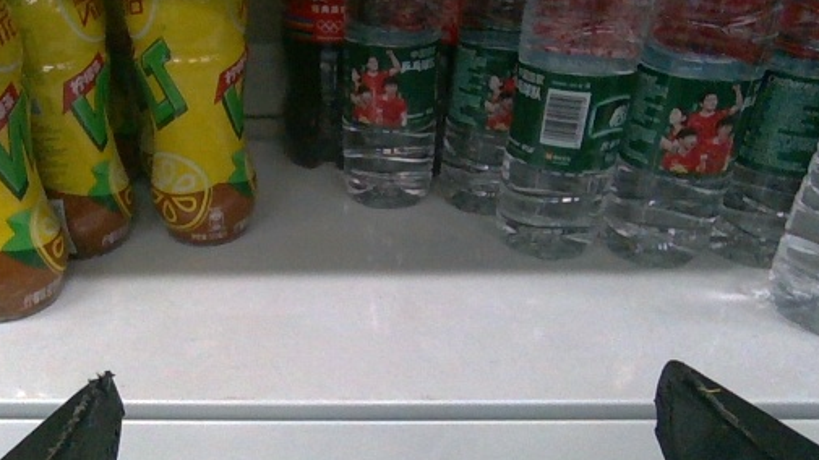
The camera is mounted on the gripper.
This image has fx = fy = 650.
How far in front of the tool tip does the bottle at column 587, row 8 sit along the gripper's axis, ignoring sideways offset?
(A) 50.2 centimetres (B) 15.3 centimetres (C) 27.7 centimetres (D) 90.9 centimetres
(C) 27.7 centimetres
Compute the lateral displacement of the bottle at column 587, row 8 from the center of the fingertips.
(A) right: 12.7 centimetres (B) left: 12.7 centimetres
(A) right: 12.7 centimetres
